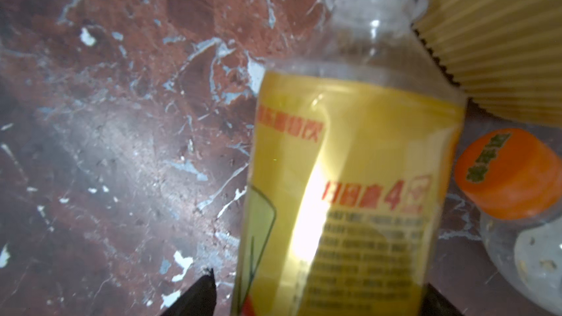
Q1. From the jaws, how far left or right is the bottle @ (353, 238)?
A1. right 0.5 in

